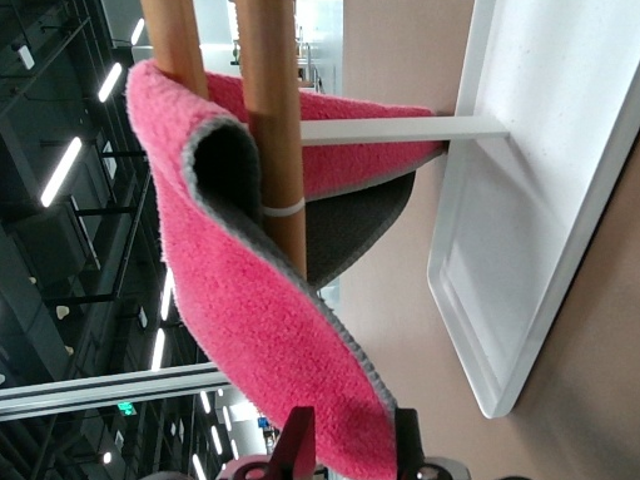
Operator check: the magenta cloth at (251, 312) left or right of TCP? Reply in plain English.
The lateral correction needed for the magenta cloth at (251, 312) is to the left.
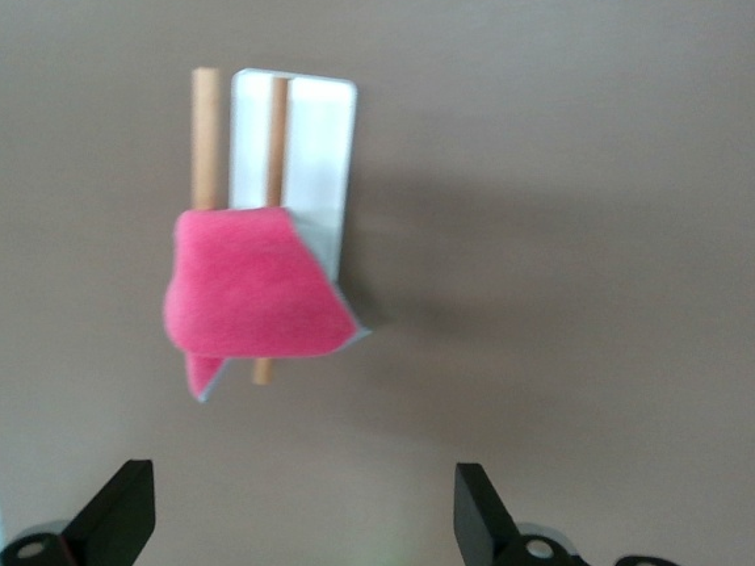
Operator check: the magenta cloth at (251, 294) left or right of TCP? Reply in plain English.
The lateral correction needed for the magenta cloth at (251, 294) is to the left.
